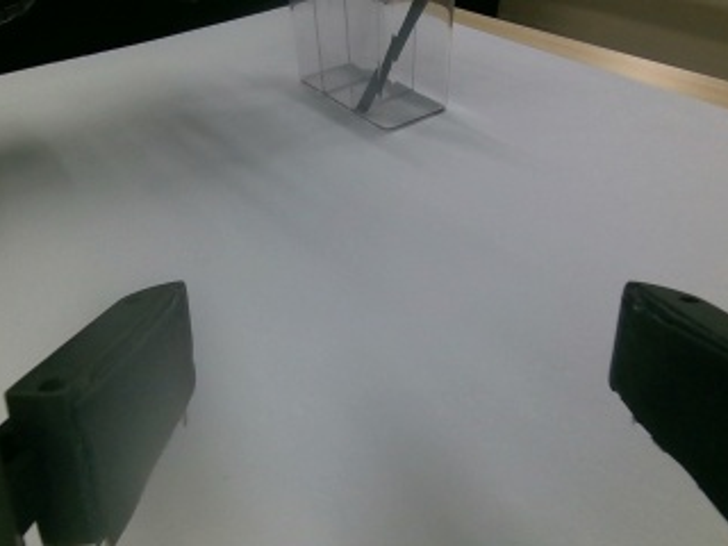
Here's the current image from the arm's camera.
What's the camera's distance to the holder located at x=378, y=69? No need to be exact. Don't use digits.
Three hundred nineteen millimetres.
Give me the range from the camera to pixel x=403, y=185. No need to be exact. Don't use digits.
Two hundred ninety-five millimetres.
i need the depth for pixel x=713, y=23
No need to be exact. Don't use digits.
One thousand two hundred eight millimetres.
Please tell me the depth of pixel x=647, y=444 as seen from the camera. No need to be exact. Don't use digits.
One hundred seventy millimetres.
